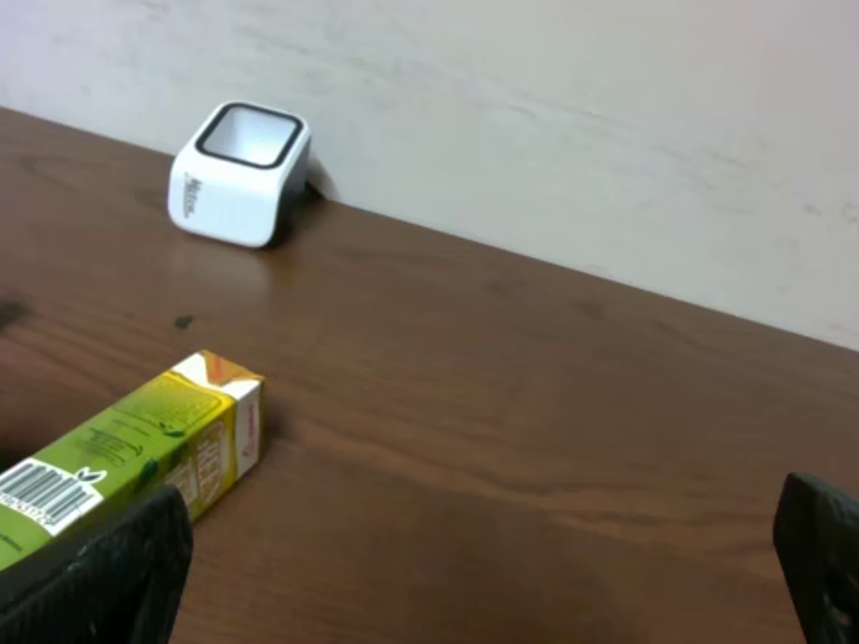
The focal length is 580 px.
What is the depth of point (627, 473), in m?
0.368
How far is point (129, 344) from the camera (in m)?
0.353
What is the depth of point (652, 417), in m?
0.428
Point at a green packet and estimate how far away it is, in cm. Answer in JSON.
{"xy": [178, 435], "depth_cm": 23.2}
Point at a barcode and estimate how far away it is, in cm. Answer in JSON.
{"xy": [38, 491], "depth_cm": 19.6}
